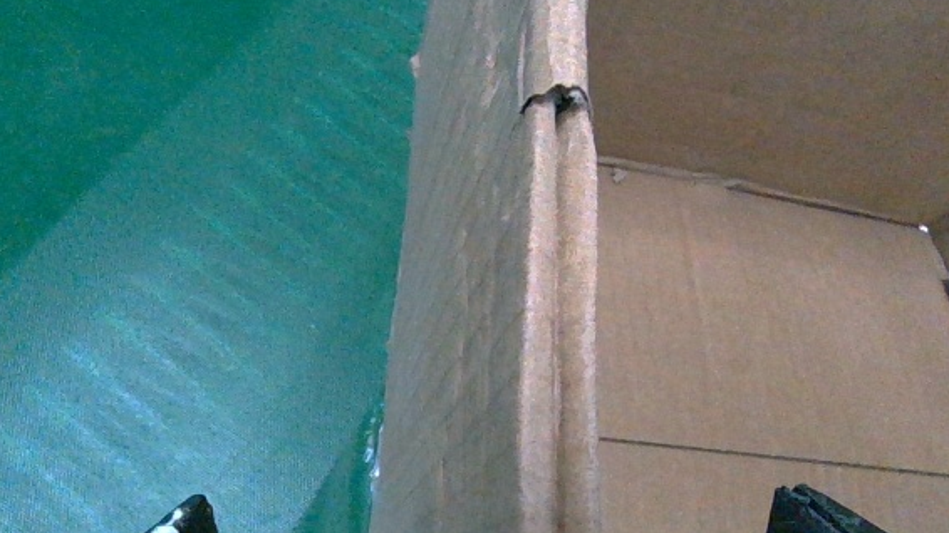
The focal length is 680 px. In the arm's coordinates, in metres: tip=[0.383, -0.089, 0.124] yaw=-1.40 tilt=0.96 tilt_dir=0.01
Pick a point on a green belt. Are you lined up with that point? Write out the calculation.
Green belt: pixel (94, 282)
Where the gripper would land if lowered vertically: (501, 517)
Error right in the picture ≈ -0.115 m
Error up in the picture ≈ 0.122 m
Picture right, in the arm's axes = (cos(yaw), sin(yaw)) = (cos(-1.40), sin(-1.40)) = (0.170, -0.985)
Picture up, in the arm's axes = (-sin(yaw), cos(yaw)) = (0.985, 0.170)
Move = error right × picture right + error up × picture up = -0.115 × (0.170, -0.985) + 0.122 × (0.985, 0.170) = (0.101, 0.134) m
New position = tip + move = (0.383, -0.089) + (0.101, 0.134) = (0.484, 0.045) m
Distance to move = √(0.101² + 0.134²) = 0.168 m
Lined up (within 0.02 m)? 0.168 ≥ 0.02, so no
